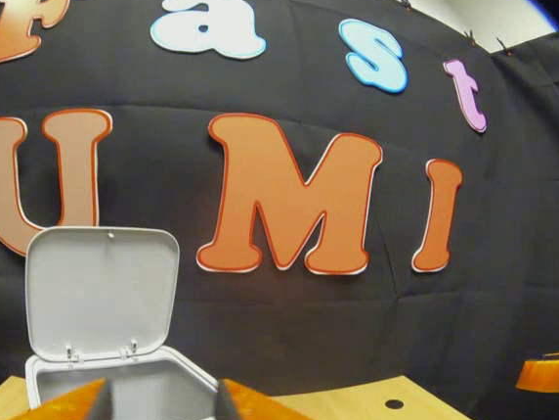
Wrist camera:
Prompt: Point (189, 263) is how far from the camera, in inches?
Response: 24.1 in

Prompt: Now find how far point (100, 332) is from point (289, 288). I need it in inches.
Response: 16.7 in

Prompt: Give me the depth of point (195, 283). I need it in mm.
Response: 622 mm

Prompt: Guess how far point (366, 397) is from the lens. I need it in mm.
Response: 788 mm

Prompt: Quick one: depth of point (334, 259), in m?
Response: 0.713 m

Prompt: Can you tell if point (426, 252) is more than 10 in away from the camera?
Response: yes

